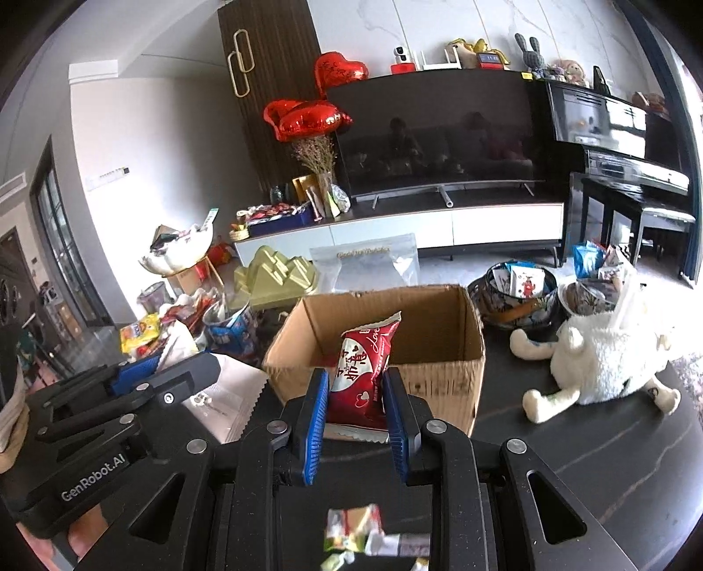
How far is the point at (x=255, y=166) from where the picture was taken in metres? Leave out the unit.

1.614

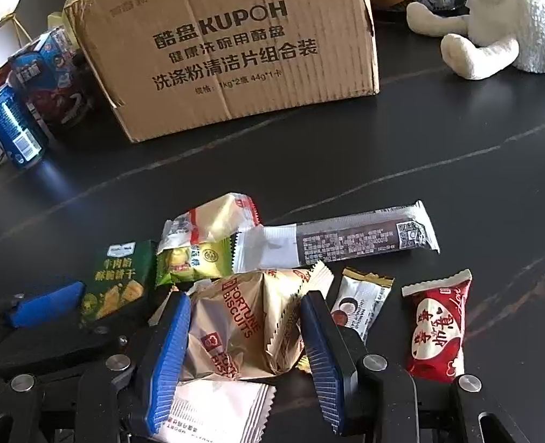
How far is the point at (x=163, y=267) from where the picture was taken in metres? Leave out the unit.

0.182

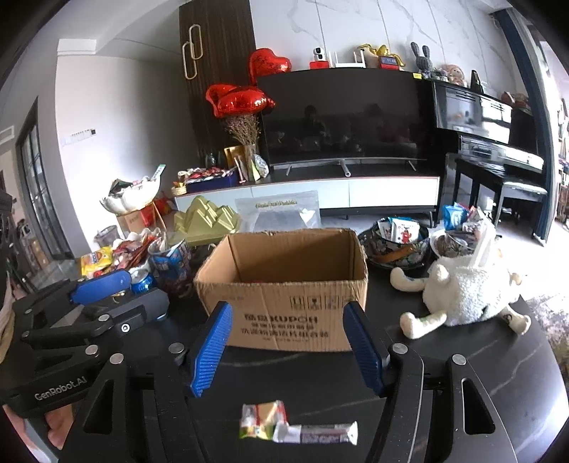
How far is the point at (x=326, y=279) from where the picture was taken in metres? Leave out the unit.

0.421

